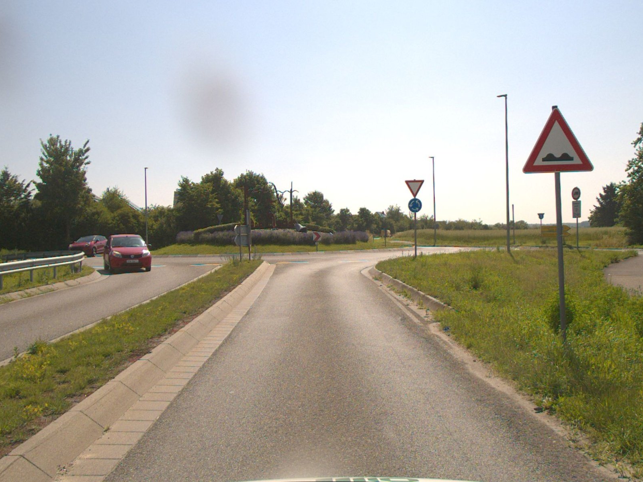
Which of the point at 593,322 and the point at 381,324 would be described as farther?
the point at 381,324

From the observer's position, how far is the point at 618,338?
20.8ft

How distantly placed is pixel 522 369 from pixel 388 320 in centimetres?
382

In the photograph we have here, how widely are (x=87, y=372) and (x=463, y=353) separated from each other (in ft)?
12.5

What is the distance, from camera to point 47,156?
6320 centimetres

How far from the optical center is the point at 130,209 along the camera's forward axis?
244 feet

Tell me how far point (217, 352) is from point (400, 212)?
21.8m

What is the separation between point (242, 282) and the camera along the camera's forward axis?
16.6 metres

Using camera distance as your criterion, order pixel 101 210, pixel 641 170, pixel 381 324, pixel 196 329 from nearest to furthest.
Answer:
pixel 196 329, pixel 381 324, pixel 641 170, pixel 101 210

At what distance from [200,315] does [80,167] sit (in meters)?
59.2

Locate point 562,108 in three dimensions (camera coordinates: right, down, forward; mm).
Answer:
(2873, -1505, 7682)

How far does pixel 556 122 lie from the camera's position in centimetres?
768

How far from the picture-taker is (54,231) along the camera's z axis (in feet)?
208

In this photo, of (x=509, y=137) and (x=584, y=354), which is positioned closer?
(x=584, y=354)

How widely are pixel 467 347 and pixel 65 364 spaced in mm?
4333

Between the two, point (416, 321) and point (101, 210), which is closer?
point (416, 321)

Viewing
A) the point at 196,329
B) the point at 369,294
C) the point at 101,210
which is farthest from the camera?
the point at 101,210

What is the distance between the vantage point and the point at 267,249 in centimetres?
4157

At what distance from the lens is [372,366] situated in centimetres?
639

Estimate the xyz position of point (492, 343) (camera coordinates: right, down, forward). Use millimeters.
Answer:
(1992, 1141, 7554)

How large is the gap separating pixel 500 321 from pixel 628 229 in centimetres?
5859

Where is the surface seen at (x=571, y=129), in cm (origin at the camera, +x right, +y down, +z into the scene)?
(298, -127, 767)

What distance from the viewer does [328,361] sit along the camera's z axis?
21.6ft
